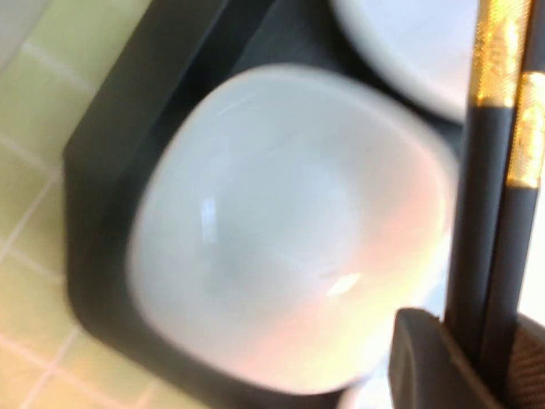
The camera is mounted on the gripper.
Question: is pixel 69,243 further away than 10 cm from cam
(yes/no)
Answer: Yes

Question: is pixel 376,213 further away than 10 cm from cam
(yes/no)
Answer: Yes

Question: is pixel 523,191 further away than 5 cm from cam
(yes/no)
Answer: Yes

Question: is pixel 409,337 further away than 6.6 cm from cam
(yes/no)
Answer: Yes

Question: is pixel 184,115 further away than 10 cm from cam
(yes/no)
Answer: Yes

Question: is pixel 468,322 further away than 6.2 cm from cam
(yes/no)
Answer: Yes

